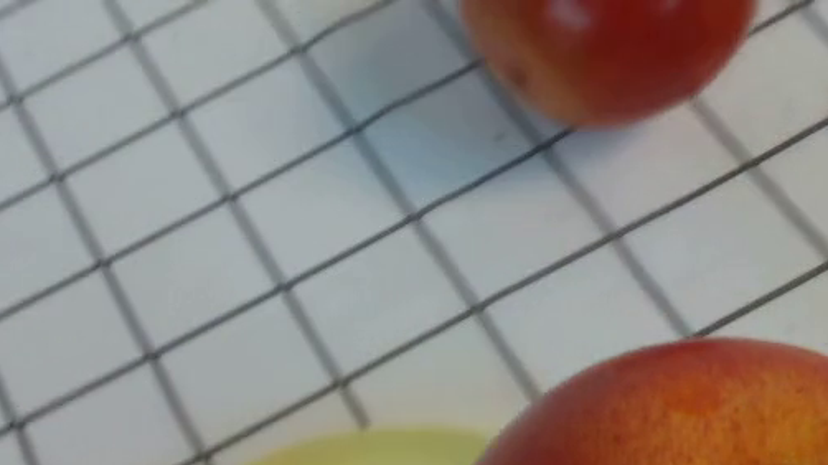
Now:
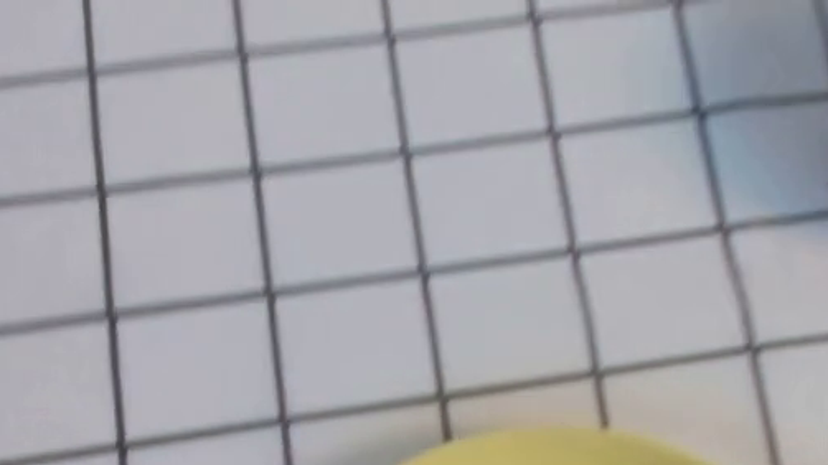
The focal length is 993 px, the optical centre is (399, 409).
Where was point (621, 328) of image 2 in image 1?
[352, 331]
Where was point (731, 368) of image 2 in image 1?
[462, 331]
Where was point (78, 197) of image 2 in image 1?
out of view
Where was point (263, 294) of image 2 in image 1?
[10, 427]
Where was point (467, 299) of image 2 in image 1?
[201, 357]
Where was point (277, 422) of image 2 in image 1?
out of view
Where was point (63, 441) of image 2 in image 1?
out of view
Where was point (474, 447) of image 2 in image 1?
out of view
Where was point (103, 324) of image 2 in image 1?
out of view
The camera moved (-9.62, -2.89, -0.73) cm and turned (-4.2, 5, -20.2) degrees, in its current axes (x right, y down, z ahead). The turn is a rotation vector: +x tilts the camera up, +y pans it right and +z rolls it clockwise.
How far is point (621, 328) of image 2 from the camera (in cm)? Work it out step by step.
Match in image 1: (352, 331)
Lens distortion: small
Without the rotation = (352, 331) rotated by (4.2, -5, 20.2) degrees = (309, 231)
Parallax in x = 309 - 621 = -312 px
Pixels from centre = 309 - 399 = -90 px
Depth = (focal length · move right - pixels from centre · move ahead) / parallax = (993 · (-9.62) - (-90) · (-0.73)) / (-312) = (-9552.66 - 65.7) / (-312) = -9618.36 / (-312) = 30.8 cm
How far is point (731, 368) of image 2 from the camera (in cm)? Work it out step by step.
Match in image 1: (462, 331)
Lens distortion: small
Without the rotation = (462, 331) rotated by (4.2, -5, 20.2) degrees = (413, 271)
Parallax in x = 413 - 731 = -318 px
Pixels from centre = 413 - 399 = 14 px
Depth = (focal length · move right - pixels from centre · move ahead) / parallax = (993 · (-9.62) - 14 · (-0.73)) / (-318) = (-9552.66 - (-10.22)) / (-318) = -9542.44 / (-318) = 30.0 cm
